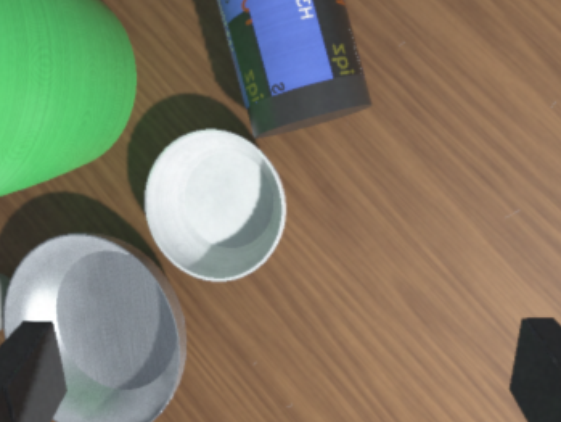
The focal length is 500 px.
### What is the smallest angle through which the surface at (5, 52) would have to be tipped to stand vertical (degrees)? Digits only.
1

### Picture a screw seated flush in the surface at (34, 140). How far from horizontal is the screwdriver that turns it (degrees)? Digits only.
5

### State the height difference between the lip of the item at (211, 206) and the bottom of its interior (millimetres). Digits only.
24

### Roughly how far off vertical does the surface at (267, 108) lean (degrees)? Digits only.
65

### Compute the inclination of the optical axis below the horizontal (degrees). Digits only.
71

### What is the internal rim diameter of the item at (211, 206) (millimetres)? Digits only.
83

